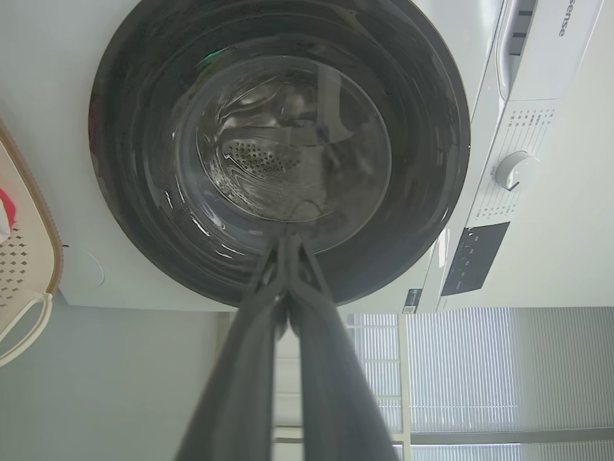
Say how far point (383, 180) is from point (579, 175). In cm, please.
32.6
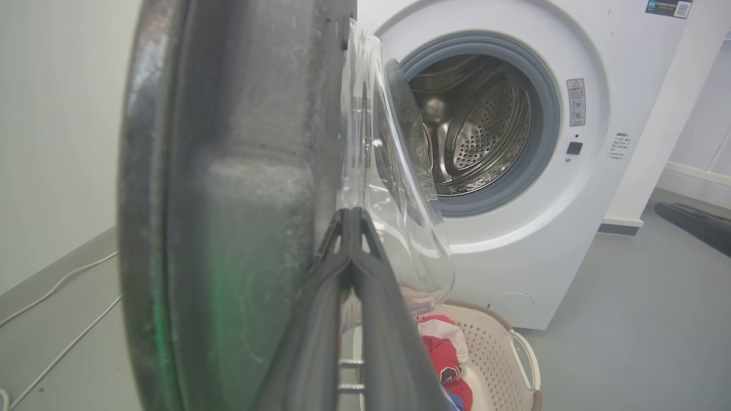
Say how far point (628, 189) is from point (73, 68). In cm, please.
194.3
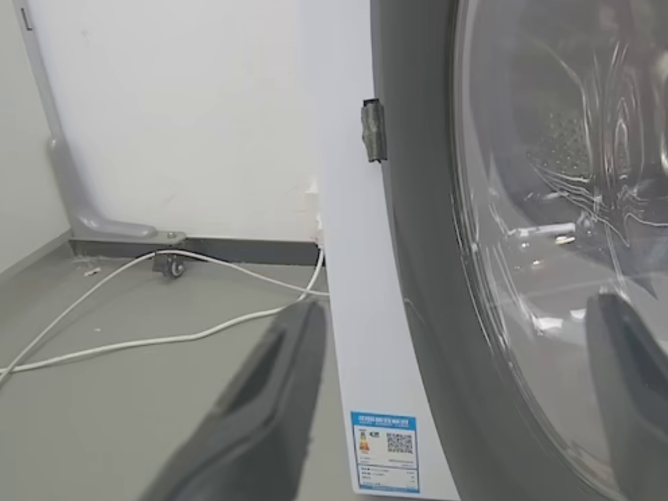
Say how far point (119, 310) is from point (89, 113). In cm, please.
36.3
